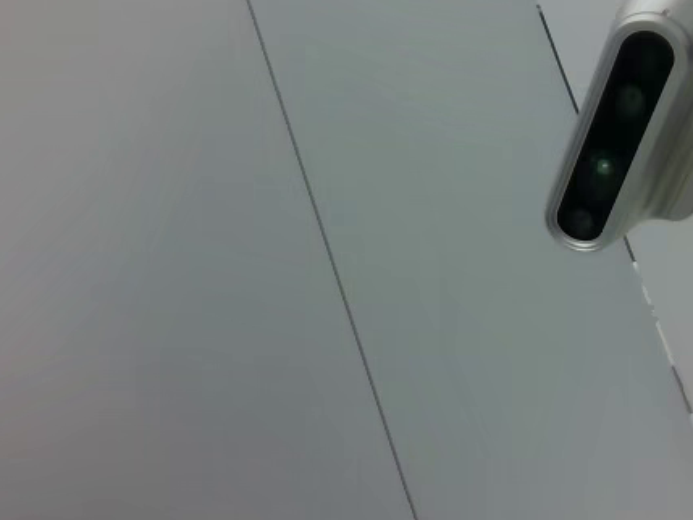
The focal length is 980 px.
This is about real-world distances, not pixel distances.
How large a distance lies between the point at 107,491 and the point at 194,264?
132 millimetres

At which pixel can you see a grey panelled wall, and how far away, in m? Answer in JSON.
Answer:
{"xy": [113, 228], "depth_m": 0.484}

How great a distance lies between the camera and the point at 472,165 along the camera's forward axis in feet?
2.524

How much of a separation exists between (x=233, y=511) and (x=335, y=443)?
0.085 m

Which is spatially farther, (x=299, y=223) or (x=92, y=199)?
(x=299, y=223)

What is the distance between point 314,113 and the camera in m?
0.644

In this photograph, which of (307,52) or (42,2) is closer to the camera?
(42,2)

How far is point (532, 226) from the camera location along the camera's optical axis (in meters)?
0.804

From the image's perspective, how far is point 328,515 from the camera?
20.81 inches

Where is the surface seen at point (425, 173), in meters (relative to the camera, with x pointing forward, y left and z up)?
(0.717, -0.057, 0.063)

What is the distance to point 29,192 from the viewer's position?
0.454 m

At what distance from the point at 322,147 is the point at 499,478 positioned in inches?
9.60

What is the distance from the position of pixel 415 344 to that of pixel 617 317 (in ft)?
0.957

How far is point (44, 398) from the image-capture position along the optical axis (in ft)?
1.397

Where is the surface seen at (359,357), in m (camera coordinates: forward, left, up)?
(0.590, -0.008, -0.058)

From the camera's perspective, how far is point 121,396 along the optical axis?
455 millimetres

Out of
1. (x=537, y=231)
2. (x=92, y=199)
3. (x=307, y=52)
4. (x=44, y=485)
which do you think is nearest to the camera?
(x=44, y=485)

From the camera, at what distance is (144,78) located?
536mm
